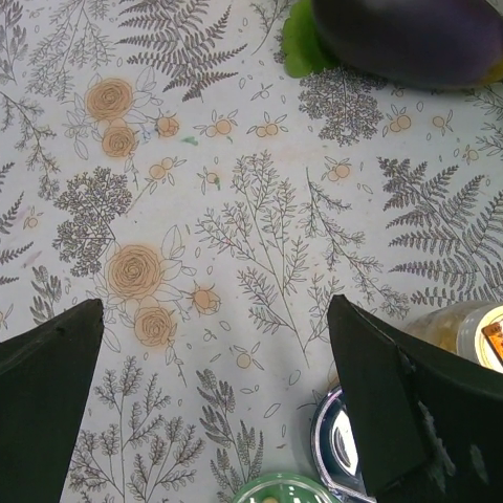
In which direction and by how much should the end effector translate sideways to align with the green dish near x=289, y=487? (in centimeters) right 4.1 centimeters
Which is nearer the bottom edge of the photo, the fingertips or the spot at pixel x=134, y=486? the spot at pixel x=134, y=486
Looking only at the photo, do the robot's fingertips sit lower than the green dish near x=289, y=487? no
